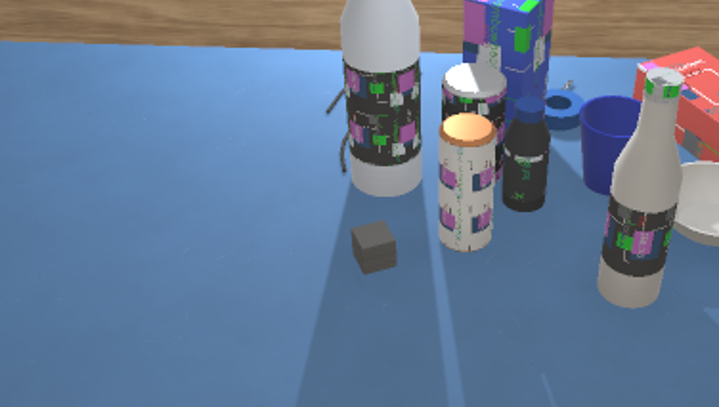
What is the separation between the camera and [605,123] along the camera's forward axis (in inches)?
39.82

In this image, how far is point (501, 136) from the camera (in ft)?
3.244

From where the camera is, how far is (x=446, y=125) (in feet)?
2.872

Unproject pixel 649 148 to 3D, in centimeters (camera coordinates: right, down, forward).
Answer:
(24.0, -4.7, 76.6)

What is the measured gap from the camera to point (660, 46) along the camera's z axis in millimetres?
1495

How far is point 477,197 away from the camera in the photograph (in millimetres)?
891

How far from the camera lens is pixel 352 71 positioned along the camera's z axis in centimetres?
93.6

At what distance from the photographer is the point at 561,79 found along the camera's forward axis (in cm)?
119.0

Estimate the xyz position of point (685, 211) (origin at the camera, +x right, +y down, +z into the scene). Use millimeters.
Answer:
(342, 7, 962)

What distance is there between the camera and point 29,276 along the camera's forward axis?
0.946 metres

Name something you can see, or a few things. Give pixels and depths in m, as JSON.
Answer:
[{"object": "bottle", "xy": [381, 64], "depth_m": 0.916}, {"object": "can", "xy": [465, 180], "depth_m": 0.877}]
